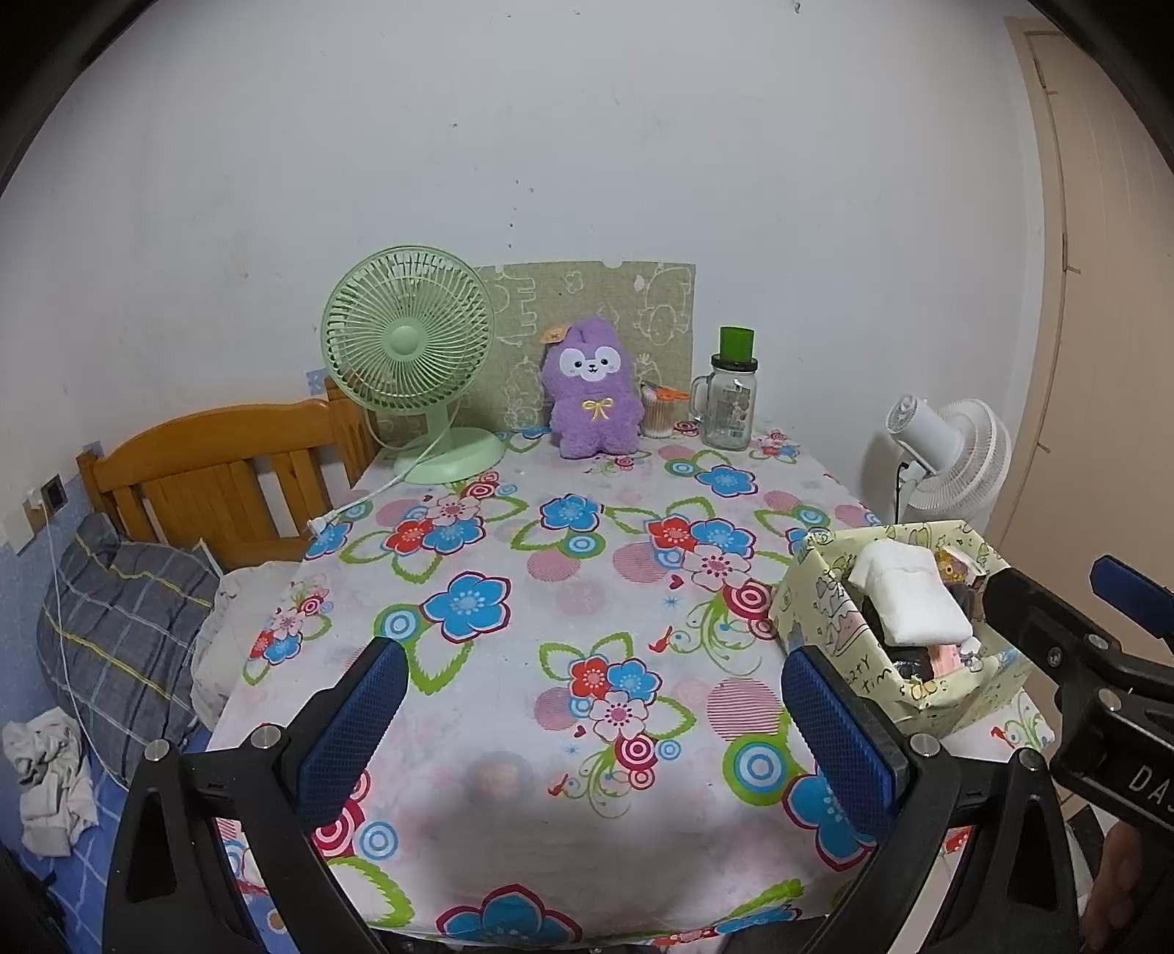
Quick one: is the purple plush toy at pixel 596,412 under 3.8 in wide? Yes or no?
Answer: no
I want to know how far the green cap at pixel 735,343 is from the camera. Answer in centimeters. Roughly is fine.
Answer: Approximately 61 cm.
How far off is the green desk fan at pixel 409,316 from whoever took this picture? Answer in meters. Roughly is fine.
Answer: It's roughly 0.46 m from the lens.
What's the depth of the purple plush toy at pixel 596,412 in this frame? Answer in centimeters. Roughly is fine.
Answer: Around 64 cm.
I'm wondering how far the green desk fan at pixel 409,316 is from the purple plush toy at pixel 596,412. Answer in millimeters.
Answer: They're about 294 mm apart.
